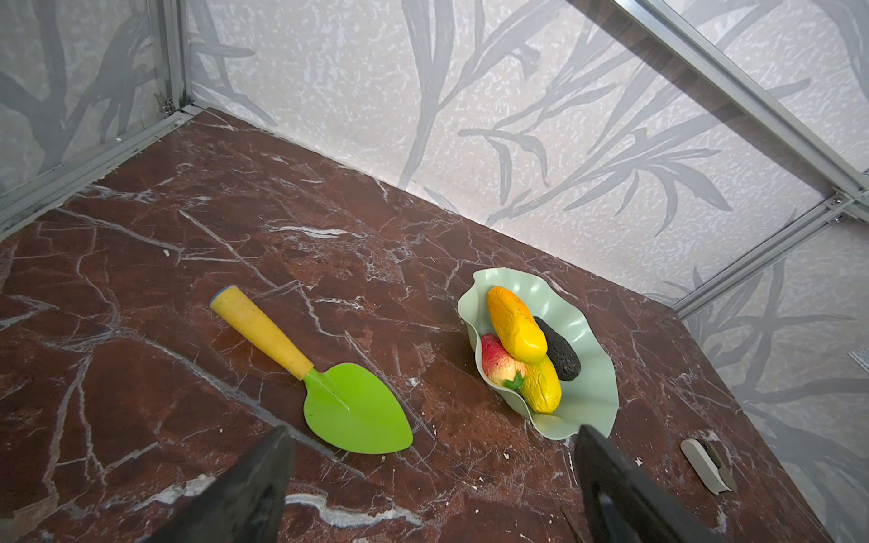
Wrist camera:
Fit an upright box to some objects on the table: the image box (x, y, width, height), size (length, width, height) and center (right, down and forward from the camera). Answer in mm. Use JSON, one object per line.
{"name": "green garden trowel", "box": [210, 286, 203, 168], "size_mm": [206, 63, 39], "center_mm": [-107, 85, 278]}

